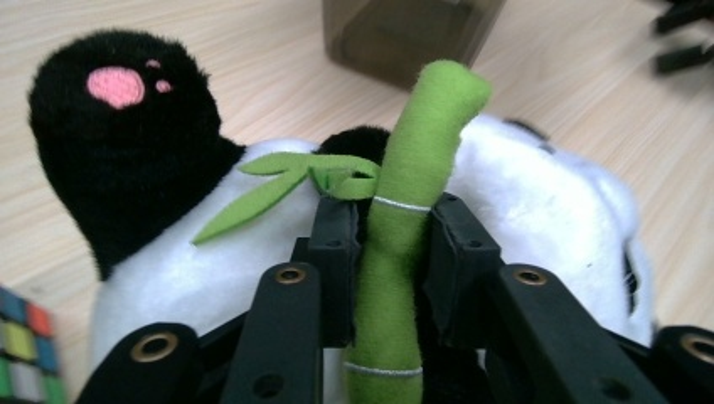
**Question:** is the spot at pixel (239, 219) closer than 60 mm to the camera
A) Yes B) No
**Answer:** B

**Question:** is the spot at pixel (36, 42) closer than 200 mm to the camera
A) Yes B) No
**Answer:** B

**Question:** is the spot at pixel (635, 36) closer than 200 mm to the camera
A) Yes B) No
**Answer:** B

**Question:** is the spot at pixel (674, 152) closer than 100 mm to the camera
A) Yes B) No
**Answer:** B

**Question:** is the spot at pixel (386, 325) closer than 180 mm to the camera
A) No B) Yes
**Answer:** B

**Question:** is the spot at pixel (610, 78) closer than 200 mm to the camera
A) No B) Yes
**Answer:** A

